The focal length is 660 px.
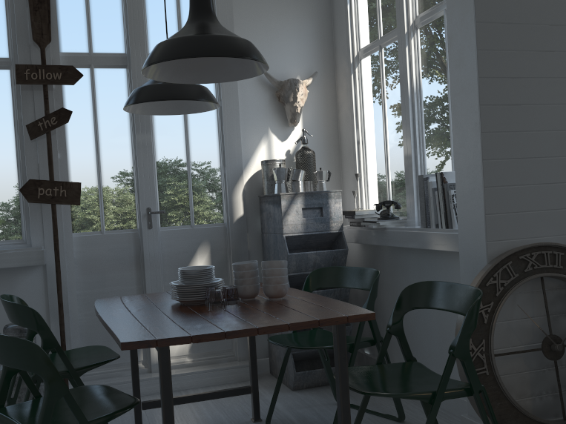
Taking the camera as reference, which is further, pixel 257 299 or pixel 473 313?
pixel 257 299

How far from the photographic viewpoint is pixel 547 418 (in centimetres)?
367

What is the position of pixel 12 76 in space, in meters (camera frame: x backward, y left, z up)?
(-5.07, 2.06, 1.03)

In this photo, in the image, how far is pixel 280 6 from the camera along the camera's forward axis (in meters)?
5.69

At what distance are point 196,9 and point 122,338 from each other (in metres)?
1.68

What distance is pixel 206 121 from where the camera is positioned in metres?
5.54

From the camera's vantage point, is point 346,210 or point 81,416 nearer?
point 81,416

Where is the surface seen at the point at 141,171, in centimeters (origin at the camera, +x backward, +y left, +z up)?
(-530, 114, 32)

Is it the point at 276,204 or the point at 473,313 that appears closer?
the point at 473,313

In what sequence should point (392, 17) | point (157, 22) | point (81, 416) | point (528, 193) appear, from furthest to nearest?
point (157, 22)
point (392, 17)
point (528, 193)
point (81, 416)

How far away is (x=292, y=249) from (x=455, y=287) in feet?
7.12

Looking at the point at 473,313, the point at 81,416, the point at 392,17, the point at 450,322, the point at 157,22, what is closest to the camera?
the point at 81,416

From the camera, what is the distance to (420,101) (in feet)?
15.1

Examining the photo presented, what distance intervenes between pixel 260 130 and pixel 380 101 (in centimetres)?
107

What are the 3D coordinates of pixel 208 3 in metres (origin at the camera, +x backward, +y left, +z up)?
(-3.34, 0.37, 1.05)

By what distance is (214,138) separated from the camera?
5.56 metres

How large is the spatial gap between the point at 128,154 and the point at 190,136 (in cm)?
53

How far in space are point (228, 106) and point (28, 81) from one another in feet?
5.11

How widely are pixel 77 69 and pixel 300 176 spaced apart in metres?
1.95

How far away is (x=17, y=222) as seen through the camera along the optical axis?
16.7ft

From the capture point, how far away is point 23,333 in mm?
4490

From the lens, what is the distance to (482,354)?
3.39 m

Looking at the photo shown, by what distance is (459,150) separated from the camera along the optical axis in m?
3.76
